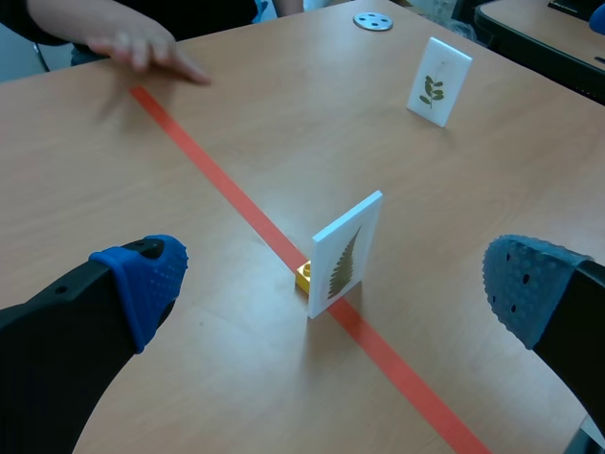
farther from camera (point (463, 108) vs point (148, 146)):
Point (463, 108).
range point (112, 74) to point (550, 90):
67 cm.
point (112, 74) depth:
52 cm.
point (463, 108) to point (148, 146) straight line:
43 cm.
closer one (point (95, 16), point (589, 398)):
Point (589, 398).
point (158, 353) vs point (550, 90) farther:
Point (550, 90).
